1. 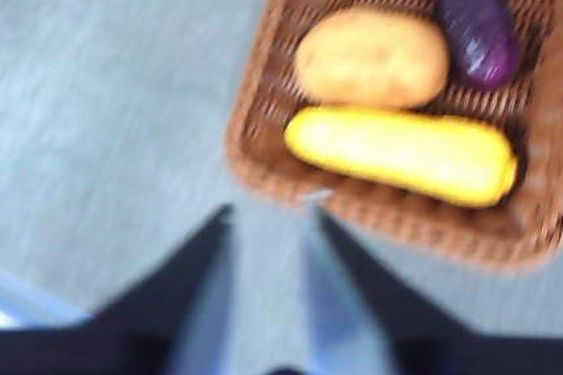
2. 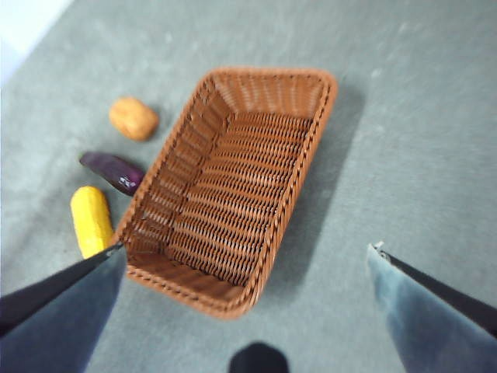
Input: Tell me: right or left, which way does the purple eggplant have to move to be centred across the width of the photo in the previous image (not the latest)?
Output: left
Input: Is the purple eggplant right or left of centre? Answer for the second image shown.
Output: left
